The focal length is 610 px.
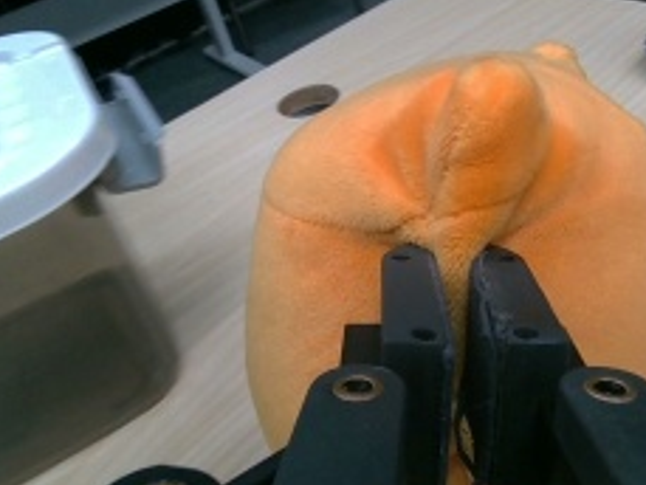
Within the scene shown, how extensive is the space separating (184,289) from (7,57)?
0.14m

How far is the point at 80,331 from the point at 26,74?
0.380ft

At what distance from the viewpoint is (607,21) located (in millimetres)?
470

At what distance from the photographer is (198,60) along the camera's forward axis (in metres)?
2.29

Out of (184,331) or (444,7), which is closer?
(184,331)

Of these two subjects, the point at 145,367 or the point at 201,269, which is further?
the point at 201,269

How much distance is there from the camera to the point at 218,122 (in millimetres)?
497

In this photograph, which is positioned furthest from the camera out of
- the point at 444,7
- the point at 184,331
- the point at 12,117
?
the point at 444,7

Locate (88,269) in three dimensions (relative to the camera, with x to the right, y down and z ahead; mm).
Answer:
(-86, 10, 240)

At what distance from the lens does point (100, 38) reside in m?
2.23

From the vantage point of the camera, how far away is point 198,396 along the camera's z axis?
0.29m

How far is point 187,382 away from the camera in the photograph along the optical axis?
302mm

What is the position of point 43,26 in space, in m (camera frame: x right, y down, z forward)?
(-0.817, -0.638, 1.937)

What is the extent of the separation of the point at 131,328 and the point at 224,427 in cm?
5.9

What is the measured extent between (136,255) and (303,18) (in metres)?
2.15

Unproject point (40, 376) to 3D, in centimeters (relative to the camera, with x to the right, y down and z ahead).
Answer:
(-10.9, 5.3, 25.2)

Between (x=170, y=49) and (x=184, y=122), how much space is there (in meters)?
2.03

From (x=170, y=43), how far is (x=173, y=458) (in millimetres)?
2308

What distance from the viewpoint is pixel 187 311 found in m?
0.34

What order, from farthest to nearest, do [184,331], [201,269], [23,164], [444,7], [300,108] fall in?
[444,7] > [300,108] > [201,269] > [184,331] > [23,164]

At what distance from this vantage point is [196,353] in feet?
1.03

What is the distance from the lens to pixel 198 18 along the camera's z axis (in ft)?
7.80
